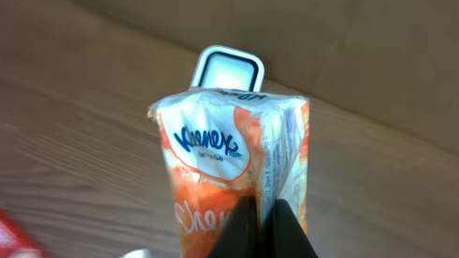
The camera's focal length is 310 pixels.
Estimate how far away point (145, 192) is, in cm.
39.6
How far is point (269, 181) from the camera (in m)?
0.088
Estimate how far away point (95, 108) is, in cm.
44.5
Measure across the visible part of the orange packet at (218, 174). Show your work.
True size ≈ 4.8 cm
Endpoints: (171, 185), (306, 155)
Size in pixels = √((306 - 171)² + (185 - 155)²) = 138 px
